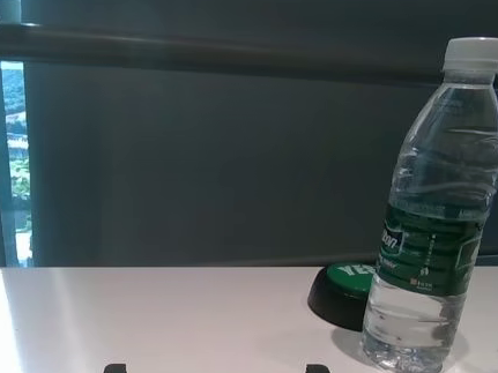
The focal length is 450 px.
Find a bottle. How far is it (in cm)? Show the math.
Position in the image: (448, 163)
Edges: (390, 372), (486, 38)
Size in the image = sqrt((486 - 390)**2 + (372 - 38)**2) = 348 px
Actual size ~ 21.9 cm
Distance from the camera = focal length * actual size / size in the image = 450 * 21.9 / 348 = 28.3 cm
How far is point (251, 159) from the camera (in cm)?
94.5
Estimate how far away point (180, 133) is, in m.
0.890
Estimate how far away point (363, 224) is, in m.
1.068
